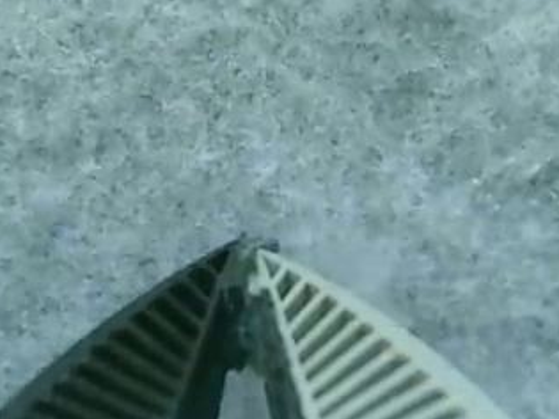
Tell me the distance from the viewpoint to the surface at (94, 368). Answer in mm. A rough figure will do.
It's roughly 103 mm from the lens.

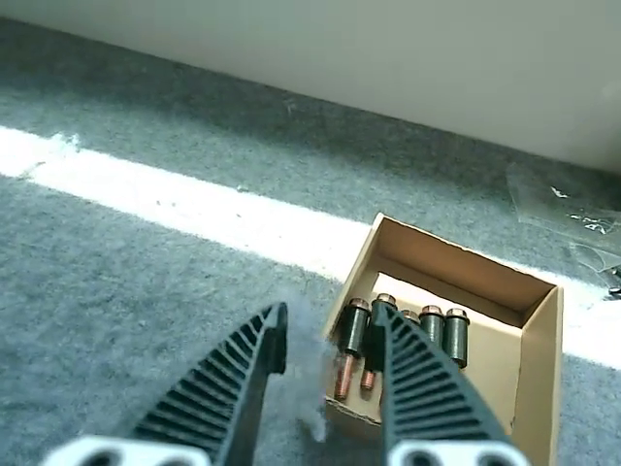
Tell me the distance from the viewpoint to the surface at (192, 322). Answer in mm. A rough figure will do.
It's roughly 329 mm from the lens.

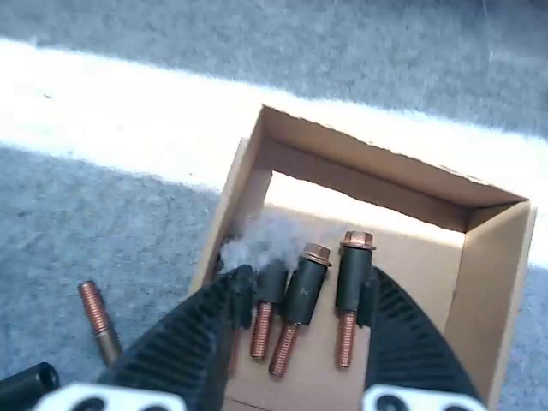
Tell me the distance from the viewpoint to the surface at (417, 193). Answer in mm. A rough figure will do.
It's roughly 242 mm from the lens.

